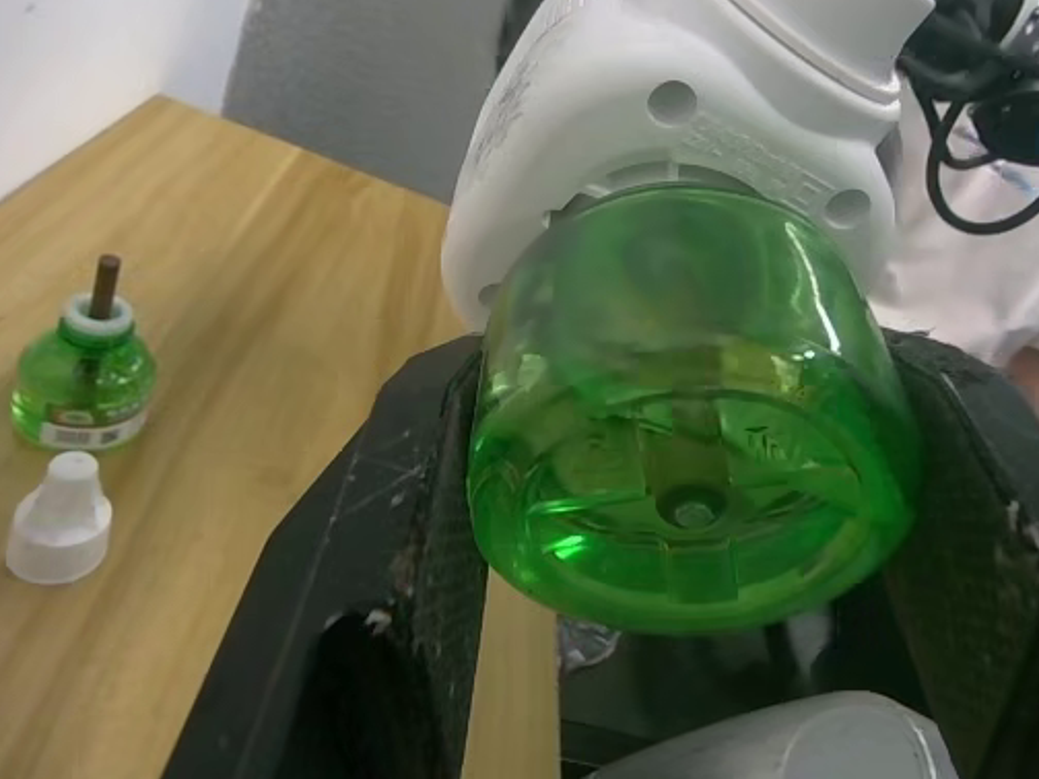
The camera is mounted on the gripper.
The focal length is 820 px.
length of the small white cap at (56, 518): 41 mm
3D dist the small white cap at (56, 518) to the green translucent plastic liquid bottle at (689, 413): 252 mm
